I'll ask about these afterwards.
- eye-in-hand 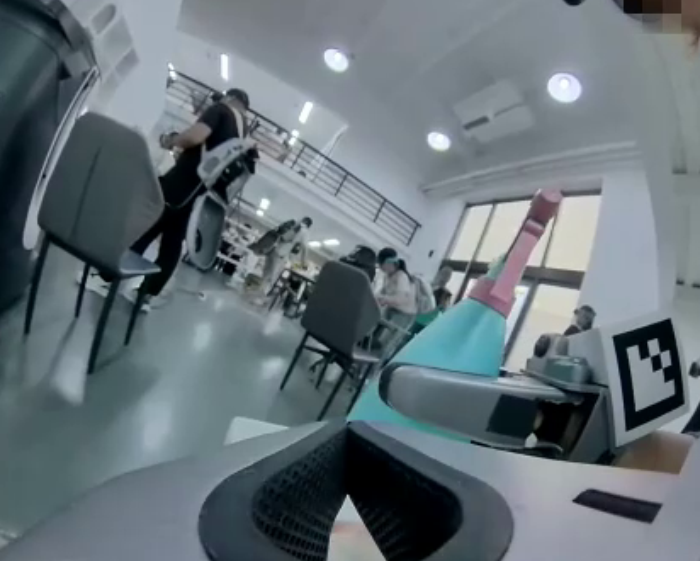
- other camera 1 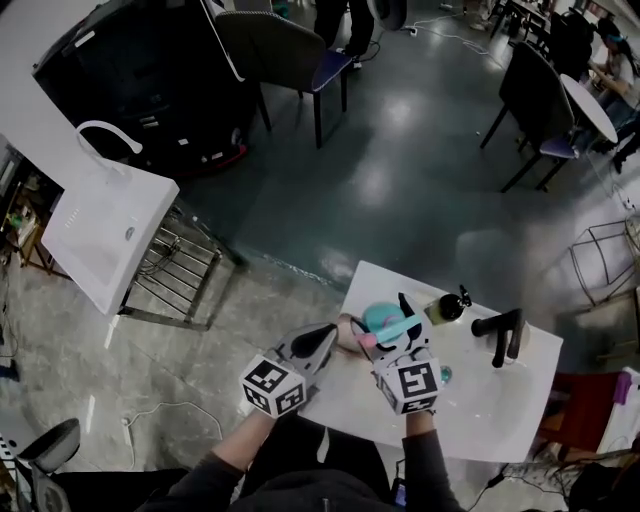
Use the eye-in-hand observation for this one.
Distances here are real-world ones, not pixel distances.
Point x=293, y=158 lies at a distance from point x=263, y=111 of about 1.41 m.
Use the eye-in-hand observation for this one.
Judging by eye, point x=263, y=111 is 5.55 m from the camera.
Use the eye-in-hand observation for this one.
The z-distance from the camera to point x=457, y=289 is 5.57 m.
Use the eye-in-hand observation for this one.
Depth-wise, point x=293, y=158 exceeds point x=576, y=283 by 2.58 m.
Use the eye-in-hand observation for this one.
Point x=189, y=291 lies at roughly 2.46 m from the camera.
